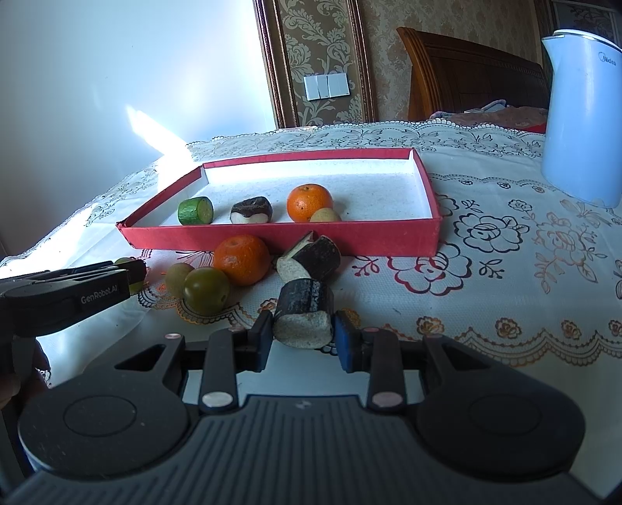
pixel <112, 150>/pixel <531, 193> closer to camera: Pixel <531, 193>
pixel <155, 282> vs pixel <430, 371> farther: Pixel <155, 282>
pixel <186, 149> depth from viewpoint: 76.8 cm
